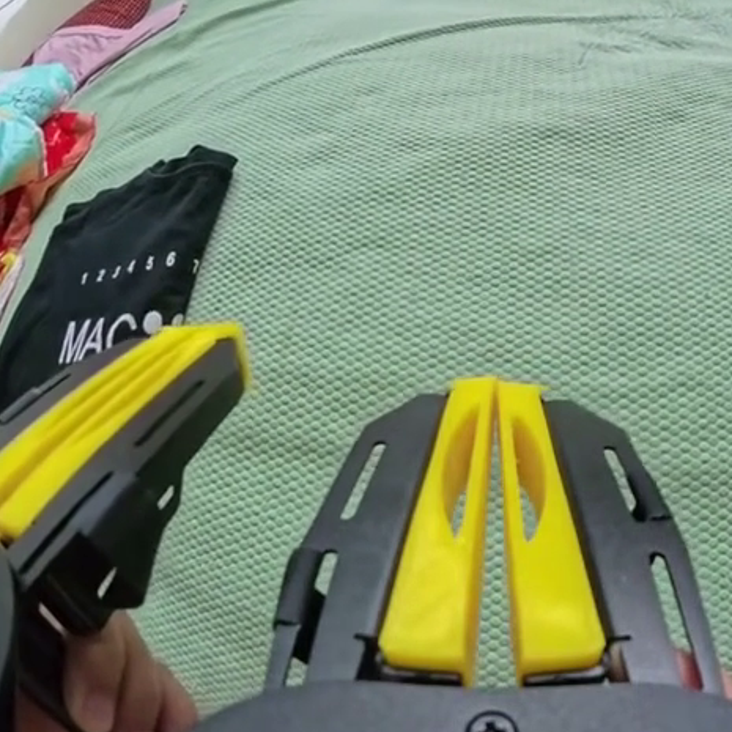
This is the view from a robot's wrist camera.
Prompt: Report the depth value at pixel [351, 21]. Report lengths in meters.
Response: 0.505 meters.

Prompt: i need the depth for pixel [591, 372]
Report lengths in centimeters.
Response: 25.5 centimeters.

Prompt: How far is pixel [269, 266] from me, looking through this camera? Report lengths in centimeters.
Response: 36.6 centimeters.

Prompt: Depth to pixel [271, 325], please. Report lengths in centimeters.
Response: 34.6 centimeters.

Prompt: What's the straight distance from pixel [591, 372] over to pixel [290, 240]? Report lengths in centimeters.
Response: 25.9 centimeters.

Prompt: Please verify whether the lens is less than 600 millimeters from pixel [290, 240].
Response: Yes.

